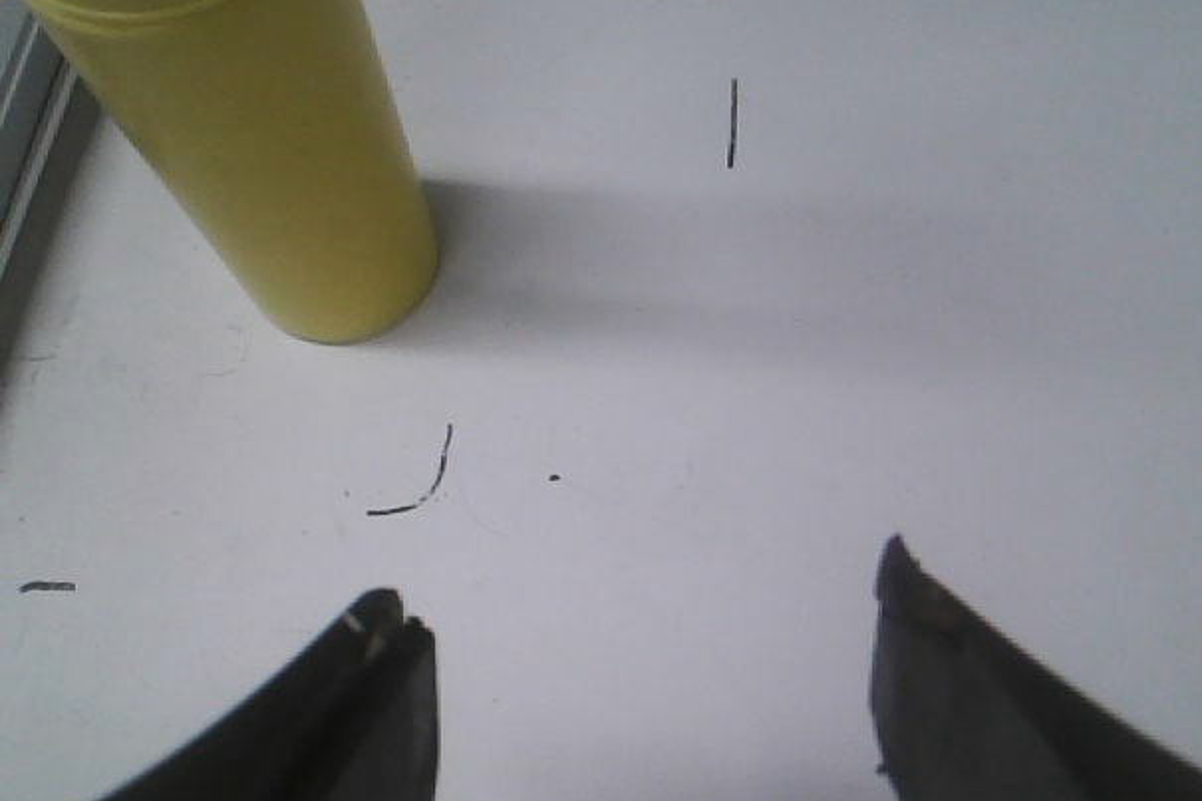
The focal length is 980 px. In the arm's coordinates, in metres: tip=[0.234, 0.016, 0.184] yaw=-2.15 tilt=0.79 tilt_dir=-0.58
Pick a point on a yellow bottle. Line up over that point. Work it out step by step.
Yellow bottle: at (223, 42)
Spot straight below the gripper: (655, 761)
Offset right in the picture ≈ -0.082 m
Offset up in the picture ≈ 0.123 m
Picture right, in the arm's axes = (cos(yaw), sin(yaw)) = (cos(-2.15), sin(-2.15)) = (-0.547, -0.837)
Picture up, in the arm's axes = (-sin(yaw), cos(yaw)) = (0.837, -0.547)
Move = offset right · picture right + offset up · picture up = -0.082 · (-0.547, -0.837) + 0.123 · (0.837, -0.547) = (0.148, 0.001) m
Target = tip + move = (0.234, 0.016) + (0.148, 0.001) = (0.382, 0.017) m
Length of the move = √(0.148² + 0.001²) = 0.148 m
Lined up to begin with (within 0.02 m)? 0.148 ≥ 0.02, so no
